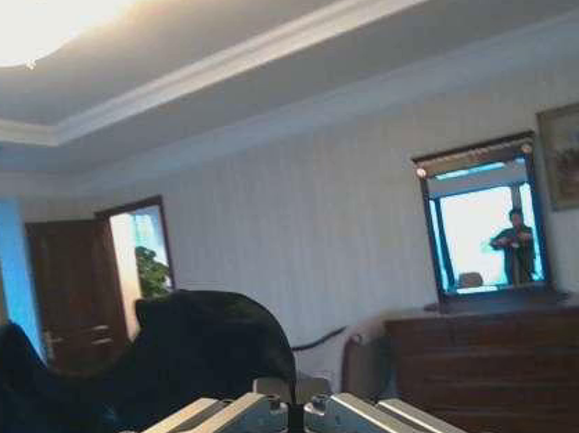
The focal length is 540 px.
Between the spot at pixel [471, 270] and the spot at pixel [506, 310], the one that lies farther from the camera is the spot at pixel [471, 270].
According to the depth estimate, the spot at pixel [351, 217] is 4.0 m from the camera.
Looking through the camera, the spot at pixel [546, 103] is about 3.4 m away.
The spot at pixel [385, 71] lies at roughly 3.7 m from the camera.
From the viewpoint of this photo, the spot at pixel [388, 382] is 3.7 m away.
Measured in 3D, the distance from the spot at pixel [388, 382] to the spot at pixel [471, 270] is 0.9 m.
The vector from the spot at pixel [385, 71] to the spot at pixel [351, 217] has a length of 1.0 m.
